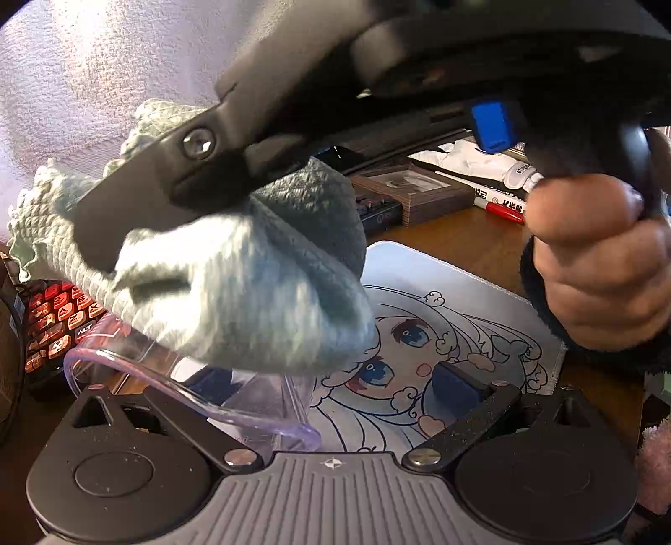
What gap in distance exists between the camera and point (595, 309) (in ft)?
0.255

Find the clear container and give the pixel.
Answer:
[189,390]

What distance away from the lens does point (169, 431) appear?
6.6 centimetres

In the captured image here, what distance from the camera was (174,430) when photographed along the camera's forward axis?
0.063m

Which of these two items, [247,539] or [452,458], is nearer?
[247,539]

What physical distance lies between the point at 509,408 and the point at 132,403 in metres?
0.108

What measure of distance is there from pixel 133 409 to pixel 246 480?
46 millimetres

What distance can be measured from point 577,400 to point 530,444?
31mm

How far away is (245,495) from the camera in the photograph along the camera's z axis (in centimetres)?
4.3

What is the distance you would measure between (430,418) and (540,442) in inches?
3.27

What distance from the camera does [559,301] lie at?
89 mm

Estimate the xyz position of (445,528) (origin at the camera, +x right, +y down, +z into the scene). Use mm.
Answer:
(17, 40, 36)

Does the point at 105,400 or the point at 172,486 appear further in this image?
the point at 105,400

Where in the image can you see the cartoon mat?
[461, 301]

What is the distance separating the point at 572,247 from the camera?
7.2 centimetres

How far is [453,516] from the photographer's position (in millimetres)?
39

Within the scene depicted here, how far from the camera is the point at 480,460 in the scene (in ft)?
0.169

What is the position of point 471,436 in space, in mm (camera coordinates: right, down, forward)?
(31, 37, 63)
